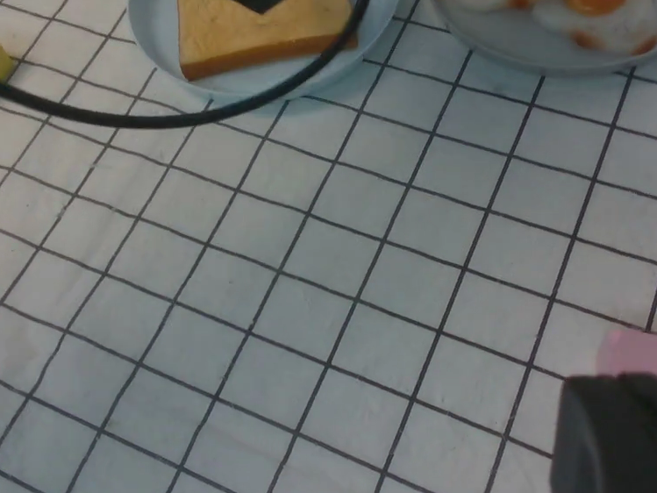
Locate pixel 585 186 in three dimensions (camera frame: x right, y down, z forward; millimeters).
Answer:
(147, -34, 464)

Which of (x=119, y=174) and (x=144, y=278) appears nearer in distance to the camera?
(x=144, y=278)

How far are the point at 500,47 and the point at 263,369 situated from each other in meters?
0.256

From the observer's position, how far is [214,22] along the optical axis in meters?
0.526

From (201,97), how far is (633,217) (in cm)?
27.6

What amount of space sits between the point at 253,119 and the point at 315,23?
0.246 ft

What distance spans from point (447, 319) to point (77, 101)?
0.951ft

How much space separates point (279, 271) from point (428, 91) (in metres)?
0.154

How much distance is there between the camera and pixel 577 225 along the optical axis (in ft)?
1.486

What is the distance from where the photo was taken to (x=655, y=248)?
1.447 ft

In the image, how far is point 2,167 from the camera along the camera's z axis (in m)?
0.513

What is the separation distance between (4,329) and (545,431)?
0.997ft

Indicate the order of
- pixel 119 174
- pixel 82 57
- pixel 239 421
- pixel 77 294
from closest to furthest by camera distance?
pixel 239 421 → pixel 77 294 → pixel 119 174 → pixel 82 57

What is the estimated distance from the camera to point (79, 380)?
0.438 meters

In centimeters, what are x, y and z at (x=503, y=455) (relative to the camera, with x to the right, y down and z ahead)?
(8.6, 10.3, 39.7)

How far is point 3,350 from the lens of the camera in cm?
45.1

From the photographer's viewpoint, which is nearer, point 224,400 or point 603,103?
point 224,400

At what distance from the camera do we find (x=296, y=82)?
1.650 ft

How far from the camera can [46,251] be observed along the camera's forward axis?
1.574ft

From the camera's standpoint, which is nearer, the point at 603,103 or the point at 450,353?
the point at 450,353

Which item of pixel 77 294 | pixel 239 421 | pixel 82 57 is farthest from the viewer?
pixel 82 57

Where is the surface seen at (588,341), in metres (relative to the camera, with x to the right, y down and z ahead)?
(0.134, 0.049, 0.420)

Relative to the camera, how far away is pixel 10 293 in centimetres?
46.8
